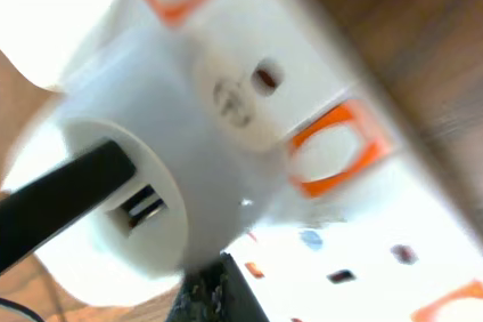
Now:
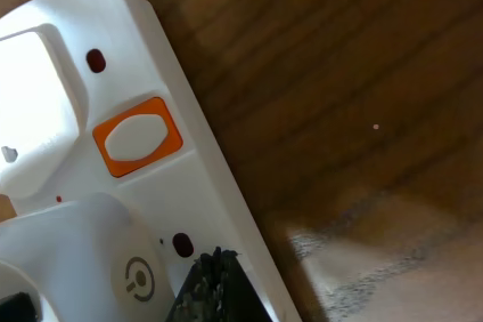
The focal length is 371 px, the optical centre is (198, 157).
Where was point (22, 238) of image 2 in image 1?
[90, 90]
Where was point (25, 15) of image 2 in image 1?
out of view
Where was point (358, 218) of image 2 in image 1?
out of view
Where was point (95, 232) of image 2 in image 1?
[168, 59]
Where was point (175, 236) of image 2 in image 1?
[256, 71]
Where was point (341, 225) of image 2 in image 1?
[451, 13]
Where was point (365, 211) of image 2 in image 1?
out of view
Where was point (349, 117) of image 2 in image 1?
out of view
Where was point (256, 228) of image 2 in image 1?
[344, 50]
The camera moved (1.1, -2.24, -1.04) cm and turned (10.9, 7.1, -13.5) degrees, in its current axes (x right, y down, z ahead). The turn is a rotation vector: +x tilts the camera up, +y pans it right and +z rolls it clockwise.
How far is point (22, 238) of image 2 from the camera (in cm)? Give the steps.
Same point in image 1: (90, 90)
Lens distortion: small
Corrected for the turn = (90, 90) rotated by (-10.9, -7.1, 13.5) degrees = (52, 130)
Parallax in y = 130 - 238 = -108 px
Pixels from centre = 130 - 157 = -27 px
Depth = (focal length * move down - pixels from centre * move ahead) / parallax = (371 * (-2.24) - (-27) * (-1.04)) / (-108) = (-831.04 - 28.08) / (-108) = -859.12 / (-108) = 8.0 cm
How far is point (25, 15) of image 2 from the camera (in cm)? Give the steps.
Same point in image 1: out of view, so can't triangulate
Depth by eye: about 10.6 cm
